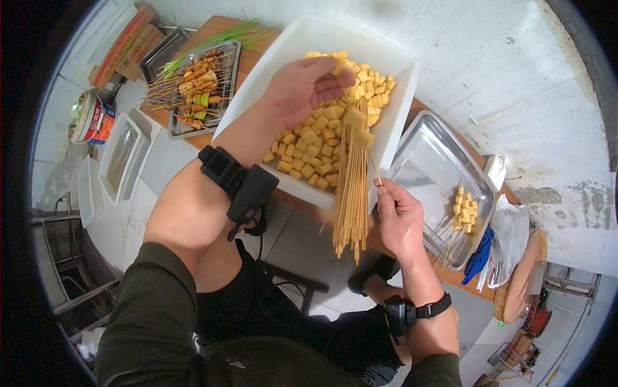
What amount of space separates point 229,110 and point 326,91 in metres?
0.191

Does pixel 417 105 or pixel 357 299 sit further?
pixel 357 299

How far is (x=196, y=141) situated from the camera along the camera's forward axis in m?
0.410

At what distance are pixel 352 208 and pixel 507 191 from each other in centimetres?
69.9

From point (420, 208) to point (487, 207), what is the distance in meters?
0.462

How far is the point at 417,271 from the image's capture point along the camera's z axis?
10.27 inches

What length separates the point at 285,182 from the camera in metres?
0.339

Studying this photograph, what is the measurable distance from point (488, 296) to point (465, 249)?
1.159ft

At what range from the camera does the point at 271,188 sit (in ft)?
0.747

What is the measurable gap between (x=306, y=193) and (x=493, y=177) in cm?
59.7

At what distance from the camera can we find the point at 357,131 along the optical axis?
0.273 m

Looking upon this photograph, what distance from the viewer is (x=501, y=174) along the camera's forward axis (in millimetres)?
487

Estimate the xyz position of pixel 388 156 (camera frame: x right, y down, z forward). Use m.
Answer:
(0.109, -0.072, 0.360)

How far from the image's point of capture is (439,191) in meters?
0.509

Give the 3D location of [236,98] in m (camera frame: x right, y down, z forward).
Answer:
(-0.180, -0.184, 0.314)

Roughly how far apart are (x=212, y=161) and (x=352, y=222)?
9.11 inches

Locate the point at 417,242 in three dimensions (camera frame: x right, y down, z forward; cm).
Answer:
(12.8, 7.1, 26.6)

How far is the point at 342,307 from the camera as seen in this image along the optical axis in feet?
2.413

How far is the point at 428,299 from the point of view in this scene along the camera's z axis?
0.251m
